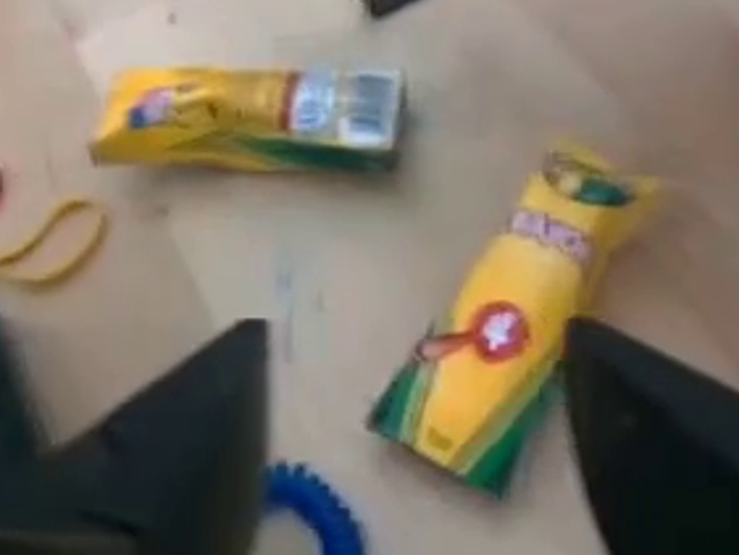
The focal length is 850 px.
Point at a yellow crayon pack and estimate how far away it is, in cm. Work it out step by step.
Pixel: (461, 409)
Edges: (432, 460), (590, 154)
Size in the image = √((590 − 432)² + (460 − 154)²) = 344 px
True size ≈ 8.9 cm
Distance from the camera = focal length × true size ÷ size in the image = 850 × 8.9 ÷ 344 = 22.0 cm
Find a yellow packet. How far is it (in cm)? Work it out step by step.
Pixel: (266, 122)
Edges: (104, 117), (398, 122)
Size in the image = √((398 − 104)² + (122 − 117)²) = 294 px
True size ≈ 9.1 cm
Distance from the camera = focal length × true size ÷ size in the image = 850 × 9.1 ÷ 294 = 26.3 cm
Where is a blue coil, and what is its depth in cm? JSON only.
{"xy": [309, 503], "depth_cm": 21.1}
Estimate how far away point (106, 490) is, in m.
0.063
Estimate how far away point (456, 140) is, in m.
0.267
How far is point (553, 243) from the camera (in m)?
0.213
